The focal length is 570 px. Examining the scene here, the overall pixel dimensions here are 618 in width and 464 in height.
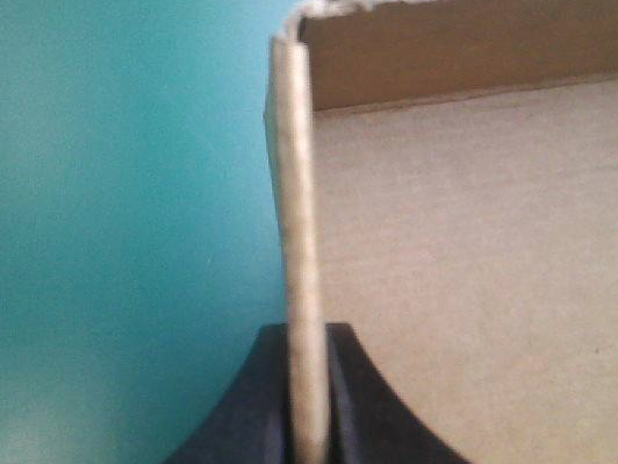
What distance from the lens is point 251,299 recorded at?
279mm

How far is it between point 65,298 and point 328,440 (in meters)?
0.22

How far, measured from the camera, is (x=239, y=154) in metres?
0.30

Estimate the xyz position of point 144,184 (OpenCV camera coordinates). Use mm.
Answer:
(-84, -24, 292)

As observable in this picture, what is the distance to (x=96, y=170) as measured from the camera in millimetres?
294

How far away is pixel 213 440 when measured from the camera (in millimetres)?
77

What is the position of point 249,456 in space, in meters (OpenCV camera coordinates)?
(-0.007, 0.028, 0.073)

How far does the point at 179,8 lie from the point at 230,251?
0.469ft

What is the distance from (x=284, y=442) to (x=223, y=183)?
0.22 m

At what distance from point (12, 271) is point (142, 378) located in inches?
3.29

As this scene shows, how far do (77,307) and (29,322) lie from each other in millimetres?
23

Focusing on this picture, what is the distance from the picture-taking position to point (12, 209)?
11.33 inches

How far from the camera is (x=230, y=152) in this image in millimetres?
298

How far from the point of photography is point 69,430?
0.26 meters

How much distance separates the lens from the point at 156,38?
313 millimetres

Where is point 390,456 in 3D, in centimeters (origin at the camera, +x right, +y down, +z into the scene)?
(1.0, 2.8, 7.2)

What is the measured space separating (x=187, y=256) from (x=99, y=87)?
10.5 centimetres

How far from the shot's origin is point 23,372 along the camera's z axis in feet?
0.88
